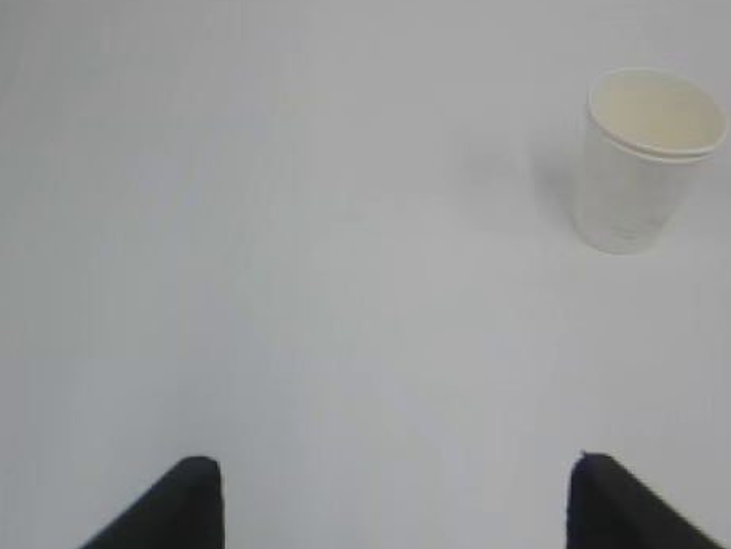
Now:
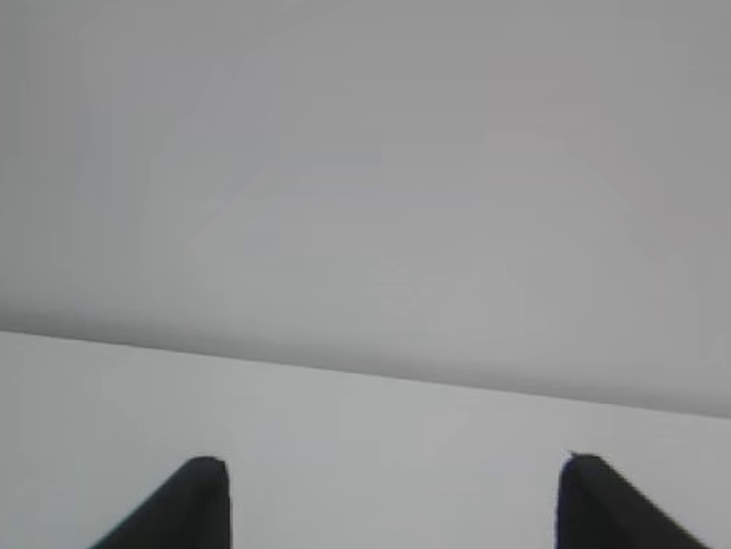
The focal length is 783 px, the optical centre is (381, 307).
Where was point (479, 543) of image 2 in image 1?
[550, 85]
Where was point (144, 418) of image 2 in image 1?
[231, 18]
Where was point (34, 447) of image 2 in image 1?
[141, 45]
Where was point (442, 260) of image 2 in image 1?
out of view
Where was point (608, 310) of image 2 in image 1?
out of view
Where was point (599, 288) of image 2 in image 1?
out of view
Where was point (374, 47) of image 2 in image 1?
out of view
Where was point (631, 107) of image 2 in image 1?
out of view
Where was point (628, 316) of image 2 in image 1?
out of view
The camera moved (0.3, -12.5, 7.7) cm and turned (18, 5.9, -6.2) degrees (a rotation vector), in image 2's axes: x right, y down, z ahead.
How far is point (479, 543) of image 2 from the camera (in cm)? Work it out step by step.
Match in image 1: (550, 85)
Lens distortion: small
Without the rotation = (550, 85) rotated by (-18, -5.9, 6.2) degrees = (471, 352)
Disparity in y = 352 - 543 = -191 px
Pixels from centre = 352 - 307 = 45 px
Depth = (focal length * move down - pixels from centre * move ahead) / disparity = (783 * (-12.5) - 45 * 7.7) / (-191) = (-9787.5 - 346.5) / (-191) = -10134 / (-191) = 53.1 cm
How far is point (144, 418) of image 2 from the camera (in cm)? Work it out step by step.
Match in image 1: (231, 18)
Lens distortion: small
Without the rotation = (231, 18) rotated by (-18, -5.9, 6.2) degrees = (176, 255)
Disparity in y = 255 - 418 = -163 px
Pixels from centre = 255 - 307 = -52 px
Depth = (focal length * move down - pixels from centre * move ahead) / disparity = (783 * (-12.5) - (-52) * 7.7) / (-163) = (-9787.5 - (-400.4)) / (-163) = -9387.1 / (-163) = 57.6 cm
